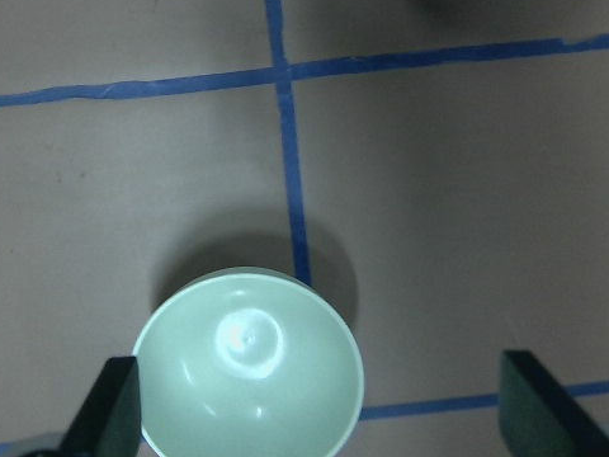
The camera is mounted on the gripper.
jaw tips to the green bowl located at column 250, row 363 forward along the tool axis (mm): 217
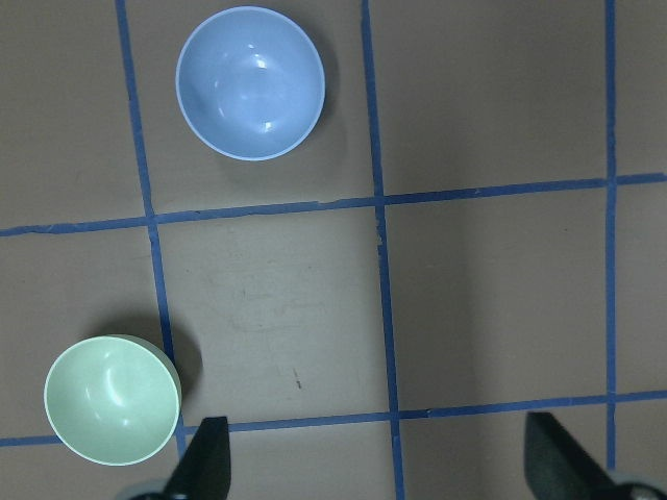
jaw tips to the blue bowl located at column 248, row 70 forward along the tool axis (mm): 338
